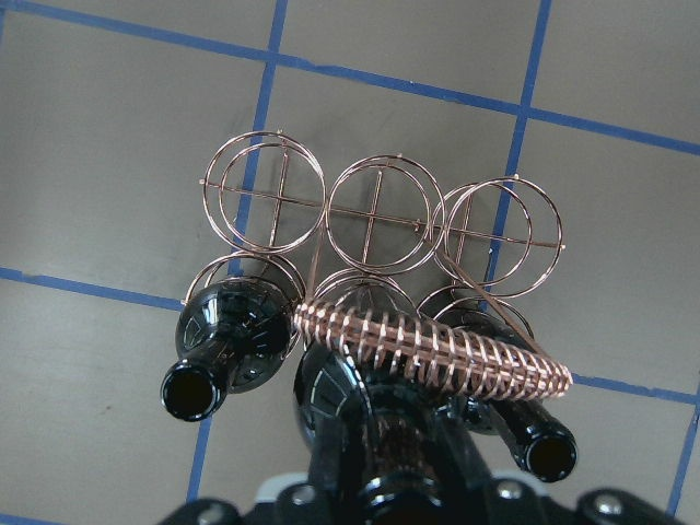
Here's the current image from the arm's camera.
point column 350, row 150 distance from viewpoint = 46 centimetres
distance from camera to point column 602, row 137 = 47 centimetres
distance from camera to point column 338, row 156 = 46 centimetres
